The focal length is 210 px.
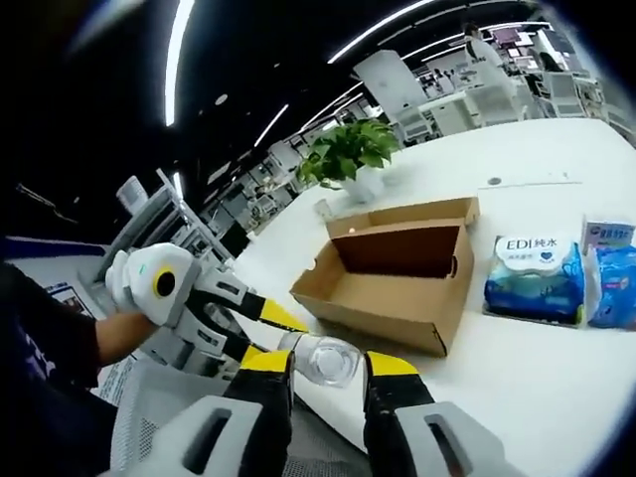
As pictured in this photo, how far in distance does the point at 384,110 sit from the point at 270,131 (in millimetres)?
3270

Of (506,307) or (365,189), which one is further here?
(365,189)

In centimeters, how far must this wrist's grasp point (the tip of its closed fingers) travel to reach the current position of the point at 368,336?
20.9

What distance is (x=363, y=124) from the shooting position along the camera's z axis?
611 mm

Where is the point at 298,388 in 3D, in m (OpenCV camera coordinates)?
(-0.054, 0.232, 0.313)

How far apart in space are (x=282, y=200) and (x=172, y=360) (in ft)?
17.344

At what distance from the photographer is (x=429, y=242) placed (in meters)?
0.299

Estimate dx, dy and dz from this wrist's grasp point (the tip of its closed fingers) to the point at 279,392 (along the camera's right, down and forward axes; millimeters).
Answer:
(-29, -7, -66)

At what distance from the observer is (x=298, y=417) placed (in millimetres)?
259

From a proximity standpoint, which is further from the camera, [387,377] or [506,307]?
[506,307]

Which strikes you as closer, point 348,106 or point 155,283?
point 155,283

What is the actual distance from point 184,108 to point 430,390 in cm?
380.6

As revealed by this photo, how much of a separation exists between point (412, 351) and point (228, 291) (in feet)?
0.797

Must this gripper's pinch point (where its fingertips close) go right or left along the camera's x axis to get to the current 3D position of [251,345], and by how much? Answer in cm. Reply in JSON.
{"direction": "left", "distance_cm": 8.0}

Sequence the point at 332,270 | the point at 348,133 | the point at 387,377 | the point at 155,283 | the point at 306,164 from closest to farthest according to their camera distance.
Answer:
1. the point at 387,377
2. the point at 155,283
3. the point at 332,270
4. the point at 348,133
5. the point at 306,164

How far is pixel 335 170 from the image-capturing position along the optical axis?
655mm

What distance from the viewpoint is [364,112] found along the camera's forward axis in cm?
490.5

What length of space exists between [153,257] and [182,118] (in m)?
3.711

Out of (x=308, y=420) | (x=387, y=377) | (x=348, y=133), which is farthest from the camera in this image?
(x=348, y=133)

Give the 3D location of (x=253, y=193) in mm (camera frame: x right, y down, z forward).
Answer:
(-2291, -1893, 5873)

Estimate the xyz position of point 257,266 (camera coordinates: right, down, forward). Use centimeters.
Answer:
(-35.8, 5.5, 100.5)

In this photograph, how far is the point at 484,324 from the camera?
0.681 ft

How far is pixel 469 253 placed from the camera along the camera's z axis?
0.820 ft

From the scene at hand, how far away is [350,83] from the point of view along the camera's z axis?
4414 mm

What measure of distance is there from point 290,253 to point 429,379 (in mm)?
710

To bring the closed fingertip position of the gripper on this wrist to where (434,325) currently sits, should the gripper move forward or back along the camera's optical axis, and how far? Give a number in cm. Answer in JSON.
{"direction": "forward", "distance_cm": 4.8}

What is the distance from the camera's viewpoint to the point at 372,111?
15.630ft
